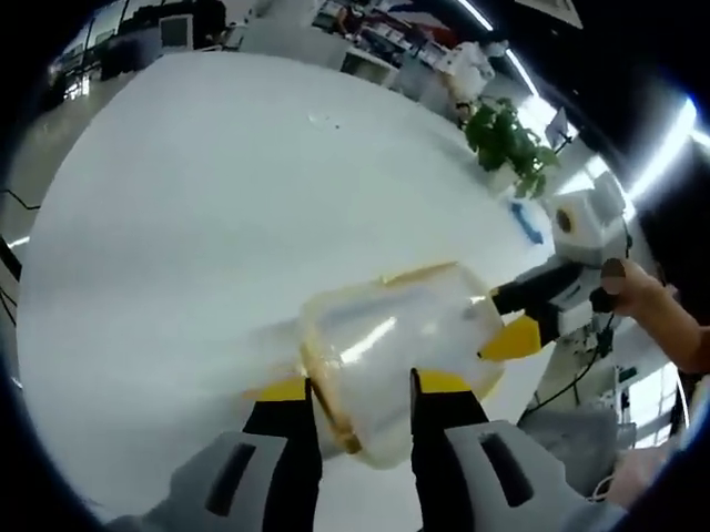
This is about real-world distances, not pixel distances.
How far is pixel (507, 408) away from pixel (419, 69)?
213.7 cm
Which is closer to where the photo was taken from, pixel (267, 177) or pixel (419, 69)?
pixel (267, 177)
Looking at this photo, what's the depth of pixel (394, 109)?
67.9 cm
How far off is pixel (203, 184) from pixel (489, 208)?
64.4 cm
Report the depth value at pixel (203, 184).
19.7 cm
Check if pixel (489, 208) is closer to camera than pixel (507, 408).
no
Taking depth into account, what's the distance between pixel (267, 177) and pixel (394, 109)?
65.8 cm
